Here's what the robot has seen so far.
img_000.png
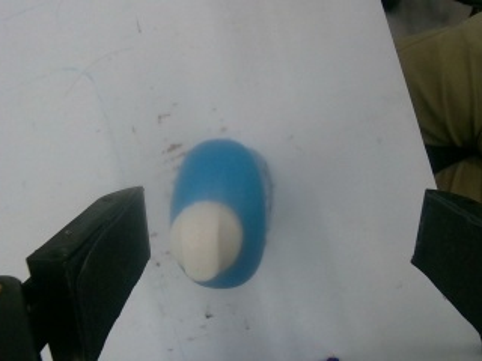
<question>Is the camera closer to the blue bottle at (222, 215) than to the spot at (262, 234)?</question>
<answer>yes</answer>
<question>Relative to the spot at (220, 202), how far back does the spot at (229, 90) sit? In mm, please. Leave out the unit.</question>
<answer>179</answer>
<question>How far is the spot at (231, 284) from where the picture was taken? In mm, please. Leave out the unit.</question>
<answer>169</answer>
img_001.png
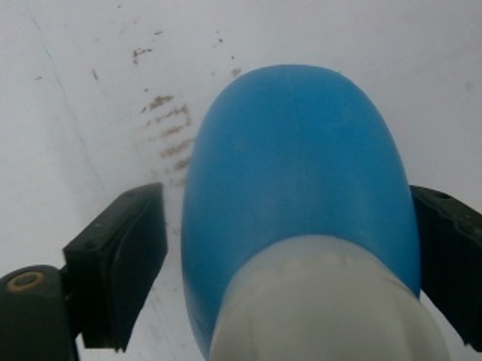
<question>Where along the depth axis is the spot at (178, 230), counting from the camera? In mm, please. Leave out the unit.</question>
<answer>238</answer>
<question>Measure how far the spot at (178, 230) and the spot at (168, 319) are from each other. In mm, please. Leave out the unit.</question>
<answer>71</answer>
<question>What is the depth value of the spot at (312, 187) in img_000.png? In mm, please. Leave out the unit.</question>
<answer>329</answer>
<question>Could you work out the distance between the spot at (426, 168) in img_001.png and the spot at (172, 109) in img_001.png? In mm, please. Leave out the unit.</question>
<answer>181</answer>
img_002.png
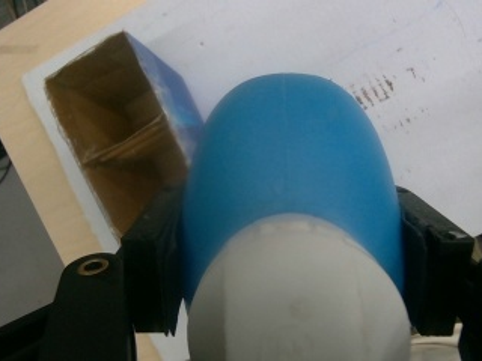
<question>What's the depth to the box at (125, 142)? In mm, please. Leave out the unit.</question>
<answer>335</answer>
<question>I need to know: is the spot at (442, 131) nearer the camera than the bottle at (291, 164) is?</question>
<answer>no</answer>
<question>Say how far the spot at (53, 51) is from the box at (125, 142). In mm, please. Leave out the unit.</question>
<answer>301</answer>
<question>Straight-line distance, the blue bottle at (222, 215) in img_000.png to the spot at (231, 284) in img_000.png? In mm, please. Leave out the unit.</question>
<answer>43</answer>
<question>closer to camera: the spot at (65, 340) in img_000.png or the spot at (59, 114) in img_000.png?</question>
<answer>spot at (65, 340) in img_000.png</answer>
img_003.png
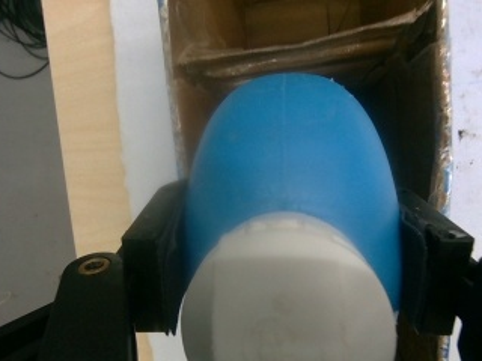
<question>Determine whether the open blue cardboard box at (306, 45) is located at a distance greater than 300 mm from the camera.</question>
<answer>no</answer>
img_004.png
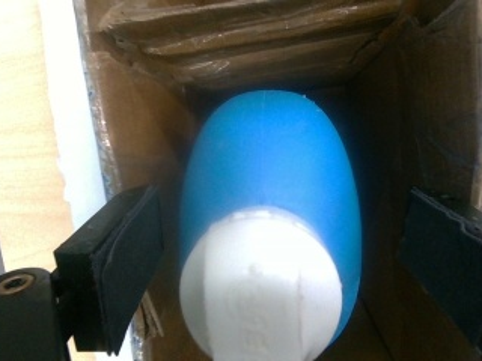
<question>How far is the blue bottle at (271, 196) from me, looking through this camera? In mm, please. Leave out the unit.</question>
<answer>69</answer>
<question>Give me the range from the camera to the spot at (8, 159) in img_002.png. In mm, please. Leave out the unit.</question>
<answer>1238</answer>
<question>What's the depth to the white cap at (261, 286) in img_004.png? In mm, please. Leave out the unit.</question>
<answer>55</answer>
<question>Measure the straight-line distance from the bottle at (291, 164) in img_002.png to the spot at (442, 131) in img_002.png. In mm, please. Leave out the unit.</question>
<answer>449</answer>
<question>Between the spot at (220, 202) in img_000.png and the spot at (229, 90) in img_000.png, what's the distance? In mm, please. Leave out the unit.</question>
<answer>206</answer>
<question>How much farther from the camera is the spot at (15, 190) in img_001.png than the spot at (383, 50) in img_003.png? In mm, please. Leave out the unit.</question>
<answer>99</answer>
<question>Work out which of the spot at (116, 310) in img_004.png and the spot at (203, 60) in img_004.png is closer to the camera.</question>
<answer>spot at (116, 310) in img_004.png</answer>
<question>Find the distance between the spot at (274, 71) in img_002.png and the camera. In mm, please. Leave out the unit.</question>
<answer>459</answer>
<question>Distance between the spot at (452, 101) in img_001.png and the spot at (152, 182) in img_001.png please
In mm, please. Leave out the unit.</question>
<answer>213</answer>
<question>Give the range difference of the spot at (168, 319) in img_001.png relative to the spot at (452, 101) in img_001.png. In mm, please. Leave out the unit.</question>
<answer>35</answer>
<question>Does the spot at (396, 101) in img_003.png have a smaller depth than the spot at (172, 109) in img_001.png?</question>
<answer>yes</answer>
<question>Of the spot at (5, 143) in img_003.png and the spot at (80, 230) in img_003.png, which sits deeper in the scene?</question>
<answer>spot at (5, 143) in img_003.png</answer>
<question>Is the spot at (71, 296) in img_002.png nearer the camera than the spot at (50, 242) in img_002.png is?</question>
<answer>yes</answer>
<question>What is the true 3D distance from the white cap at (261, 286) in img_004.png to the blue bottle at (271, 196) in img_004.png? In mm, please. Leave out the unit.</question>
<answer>21</answer>
